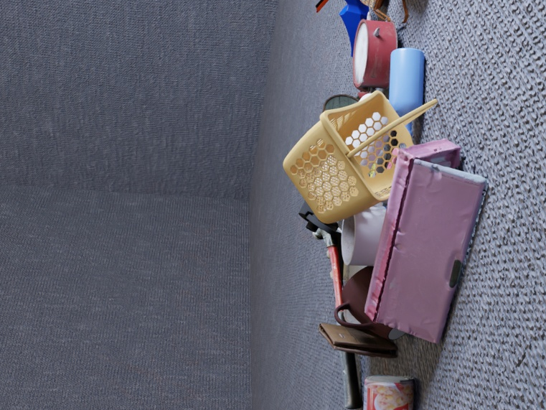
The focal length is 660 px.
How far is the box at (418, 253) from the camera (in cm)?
77.7
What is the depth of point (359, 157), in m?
0.768
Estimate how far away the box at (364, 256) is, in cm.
105.5
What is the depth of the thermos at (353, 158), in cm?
99.8
